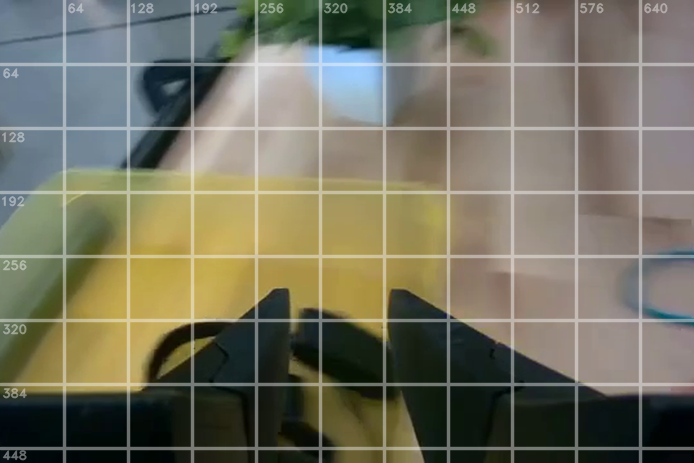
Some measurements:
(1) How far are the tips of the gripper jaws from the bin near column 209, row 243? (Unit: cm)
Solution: About 18.4 centimeters
